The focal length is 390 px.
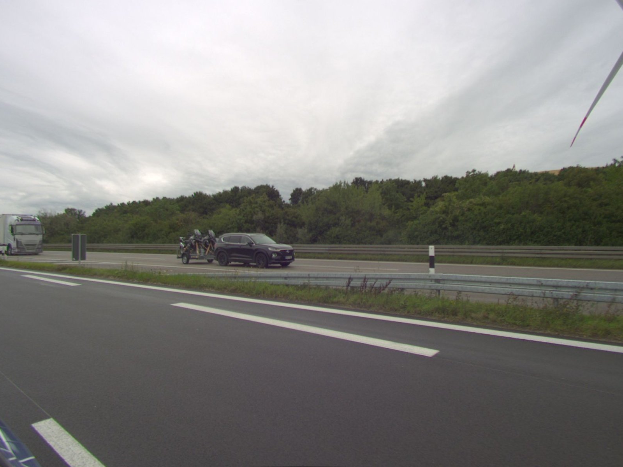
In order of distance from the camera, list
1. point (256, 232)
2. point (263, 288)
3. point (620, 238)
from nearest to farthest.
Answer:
point (263, 288), point (620, 238), point (256, 232)

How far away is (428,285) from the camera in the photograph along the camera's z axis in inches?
303

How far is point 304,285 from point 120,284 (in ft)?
22.5

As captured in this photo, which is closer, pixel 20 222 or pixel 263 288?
pixel 263 288

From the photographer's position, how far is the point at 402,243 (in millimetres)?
25510

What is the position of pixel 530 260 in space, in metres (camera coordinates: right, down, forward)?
(10.28, 1.21, 18.47)

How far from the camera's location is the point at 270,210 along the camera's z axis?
3498cm

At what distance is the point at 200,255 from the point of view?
21.2 m

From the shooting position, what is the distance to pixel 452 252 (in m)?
20.8

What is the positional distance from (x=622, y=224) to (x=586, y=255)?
400 centimetres

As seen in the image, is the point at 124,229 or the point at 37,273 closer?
the point at 37,273

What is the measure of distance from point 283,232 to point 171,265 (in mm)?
9806

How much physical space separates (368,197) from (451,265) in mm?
11224

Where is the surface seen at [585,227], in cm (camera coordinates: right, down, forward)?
(1369, -27, 1974)

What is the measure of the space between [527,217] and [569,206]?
2.17m

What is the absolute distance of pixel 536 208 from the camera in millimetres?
22402

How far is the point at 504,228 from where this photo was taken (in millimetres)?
21673

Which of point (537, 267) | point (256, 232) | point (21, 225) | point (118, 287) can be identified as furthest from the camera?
point (21, 225)

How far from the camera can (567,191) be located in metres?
21.9

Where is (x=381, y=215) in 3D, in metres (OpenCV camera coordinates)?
(5.50, -1.33, 30.48)

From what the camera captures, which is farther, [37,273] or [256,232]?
[256,232]

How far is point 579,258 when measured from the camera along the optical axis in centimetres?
1804

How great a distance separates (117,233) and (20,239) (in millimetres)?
11717
